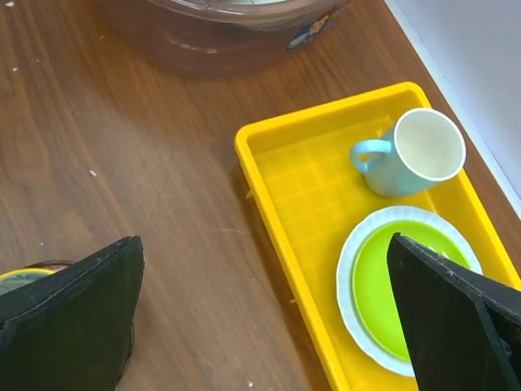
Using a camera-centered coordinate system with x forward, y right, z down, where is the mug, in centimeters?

(45.3, 16.1, -4.2)

